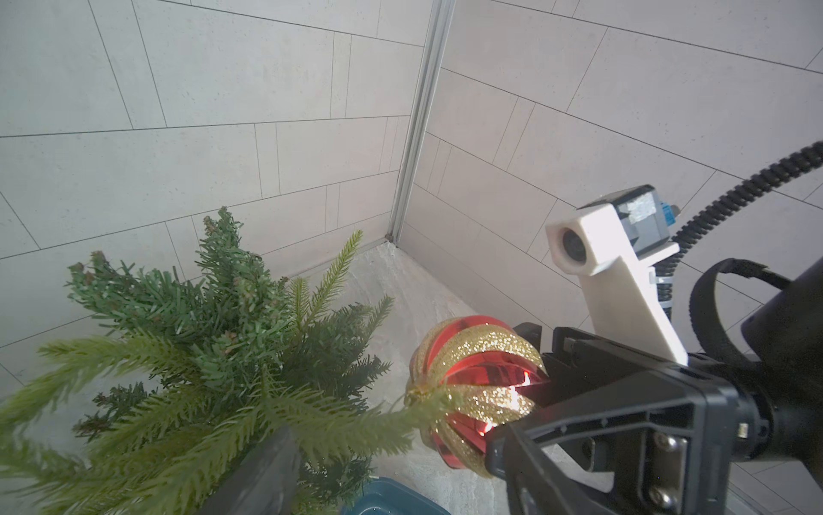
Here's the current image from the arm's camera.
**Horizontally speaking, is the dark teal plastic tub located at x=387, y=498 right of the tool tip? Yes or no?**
No.

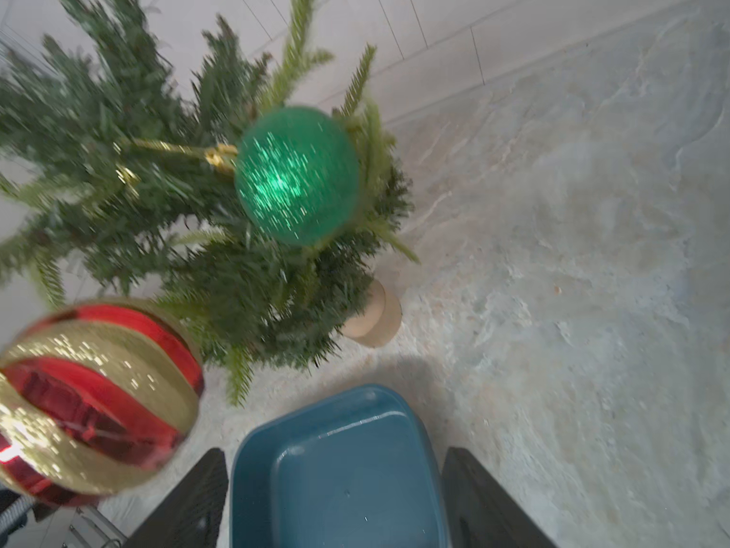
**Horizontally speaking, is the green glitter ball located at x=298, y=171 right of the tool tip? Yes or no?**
No.

